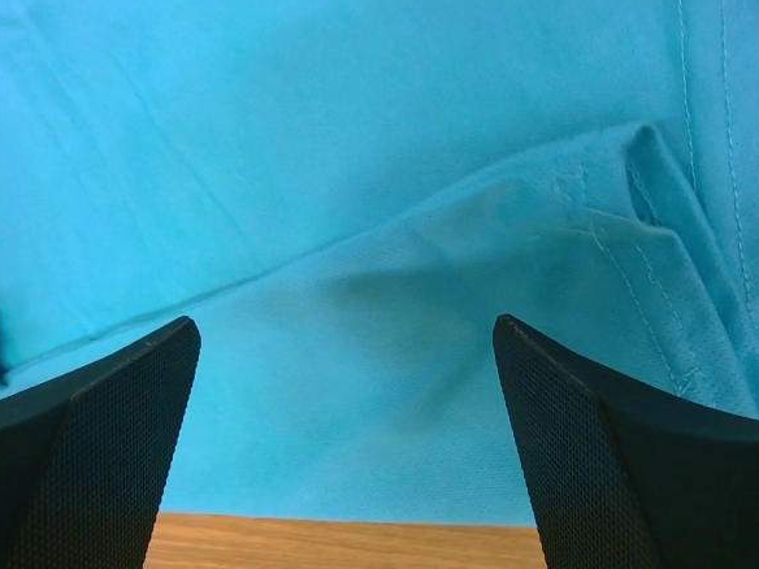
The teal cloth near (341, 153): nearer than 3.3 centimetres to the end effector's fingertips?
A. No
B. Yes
A
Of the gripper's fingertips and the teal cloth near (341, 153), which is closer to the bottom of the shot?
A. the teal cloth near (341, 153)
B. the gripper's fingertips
B
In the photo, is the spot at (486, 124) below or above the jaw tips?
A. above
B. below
A
